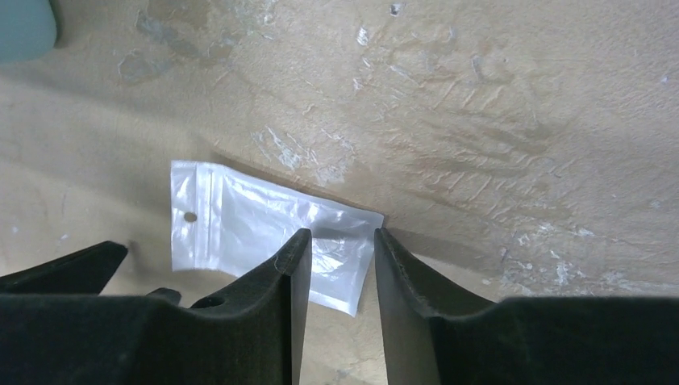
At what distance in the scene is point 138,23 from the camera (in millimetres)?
152

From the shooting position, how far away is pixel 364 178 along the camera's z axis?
144 mm

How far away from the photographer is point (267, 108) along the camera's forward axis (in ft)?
0.482

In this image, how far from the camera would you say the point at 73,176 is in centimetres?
21.1

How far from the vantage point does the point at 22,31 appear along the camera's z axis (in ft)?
0.476

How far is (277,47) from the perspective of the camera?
0.135 m

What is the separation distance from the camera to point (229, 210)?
0.174 m

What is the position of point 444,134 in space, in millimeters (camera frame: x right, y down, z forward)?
(38, -21, 126)

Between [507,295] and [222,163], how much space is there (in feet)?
0.455

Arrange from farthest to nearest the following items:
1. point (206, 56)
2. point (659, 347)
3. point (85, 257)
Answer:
1. point (85, 257)
2. point (206, 56)
3. point (659, 347)

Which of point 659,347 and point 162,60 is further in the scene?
point 162,60

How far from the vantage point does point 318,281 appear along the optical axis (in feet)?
0.572

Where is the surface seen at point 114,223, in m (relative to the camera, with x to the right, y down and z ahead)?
(-0.138, 0.019, 0.215)

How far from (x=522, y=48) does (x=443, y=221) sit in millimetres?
67

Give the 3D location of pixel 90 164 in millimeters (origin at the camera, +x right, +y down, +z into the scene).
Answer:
(-142, -16, 201)

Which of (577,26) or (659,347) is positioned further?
(577,26)

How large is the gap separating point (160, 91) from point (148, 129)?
2.3 cm

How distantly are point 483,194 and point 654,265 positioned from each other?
0.062 m

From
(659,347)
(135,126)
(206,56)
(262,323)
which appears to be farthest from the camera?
(135,126)

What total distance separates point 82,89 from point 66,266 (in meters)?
0.095

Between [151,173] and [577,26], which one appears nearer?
[577,26]

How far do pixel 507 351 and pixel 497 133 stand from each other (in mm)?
99

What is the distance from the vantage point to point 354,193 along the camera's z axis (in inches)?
5.84
